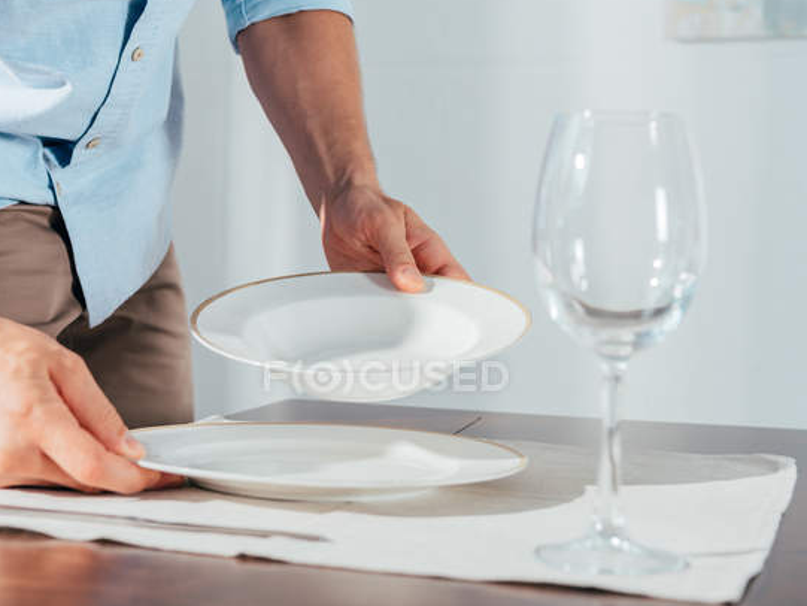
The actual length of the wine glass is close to 24 centimetres.
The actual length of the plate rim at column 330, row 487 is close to 24 centimetres.
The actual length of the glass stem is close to 9 centimetres.
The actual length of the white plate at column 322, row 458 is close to 24 centimetres.
